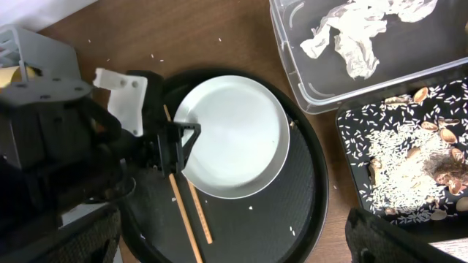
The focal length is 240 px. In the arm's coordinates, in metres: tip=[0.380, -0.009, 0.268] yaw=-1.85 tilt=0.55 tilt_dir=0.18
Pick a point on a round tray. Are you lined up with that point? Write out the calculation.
Round tray: pixel (293, 230)
Going straight down, the gripper lands at: (279, 164)
Gap right in the image ≈ 0.020 m
Gap up in the image ≈ -0.096 m
Image right, in the arm's axes = (cos(yaw), sin(yaw)) = (cos(-1.85), sin(-1.85)) = (-0.276, -0.961)
Image up, in the arm's axes = (-sin(yaw), cos(yaw)) = (0.961, -0.276)
Move = gap right · image right + gap up · image up = 0.020 · (-0.276, -0.961) + (-0.096) · (0.961, -0.276) = (-0.098, 0.007) m
Target = tip + move = (0.380, -0.009) + (-0.098, 0.007) = (0.282, -0.002) m
Distance to move = √((-0.098)² + 0.007²) = 0.098 m
Lined up (within 0.02 m)? 0.098 ≥ 0.02, so no
